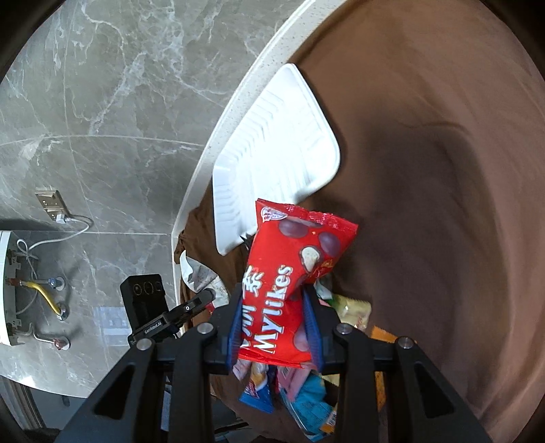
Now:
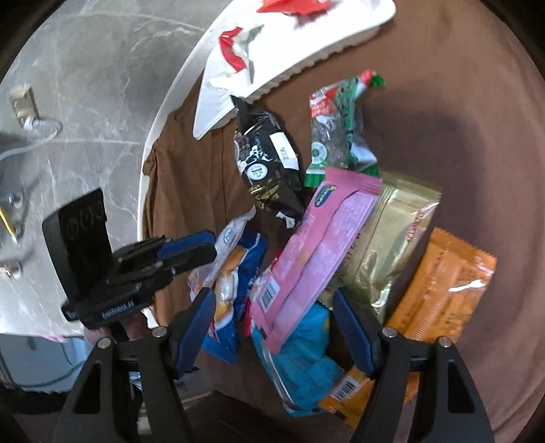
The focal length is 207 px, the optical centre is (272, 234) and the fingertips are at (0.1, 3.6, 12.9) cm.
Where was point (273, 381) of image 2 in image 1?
[295, 419]
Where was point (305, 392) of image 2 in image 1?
[312, 422]
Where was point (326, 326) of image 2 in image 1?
[322, 385]
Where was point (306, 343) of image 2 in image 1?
[309, 394]
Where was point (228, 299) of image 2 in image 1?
[263, 371]
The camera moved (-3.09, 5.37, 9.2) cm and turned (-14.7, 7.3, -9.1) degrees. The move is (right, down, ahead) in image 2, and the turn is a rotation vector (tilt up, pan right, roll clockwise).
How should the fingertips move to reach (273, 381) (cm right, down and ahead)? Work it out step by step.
In image 1: (295, 419)
Lens distortion: too large to triangulate
Estimated depth ≈ 12.6 cm
Right of the camera ≈ 0.1 cm
Down from the camera ≈ 10.9 cm
From the fingertips = (right, down, depth) - fingertips = (0.1, 10.9, 12.6) - (0.1, 3.6, 12.9) = (0.0, 7.3, -0.3) cm
Between the fingers? no
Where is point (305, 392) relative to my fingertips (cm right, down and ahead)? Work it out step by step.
In image 1: (312, 422)
Lens distortion: too large to triangulate
Estimated depth ≈ 10.9 cm
Right of the camera ≈ 2.2 cm
Down from the camera ≈ 10.7 cm
From the fingertips = (right, down, depth) - fingertips = (2.2, 10.7, 10.9) - (0.1, 3.6, 12.9) = (2.1, 7.1, -2.0) cm
Between the fingers? no
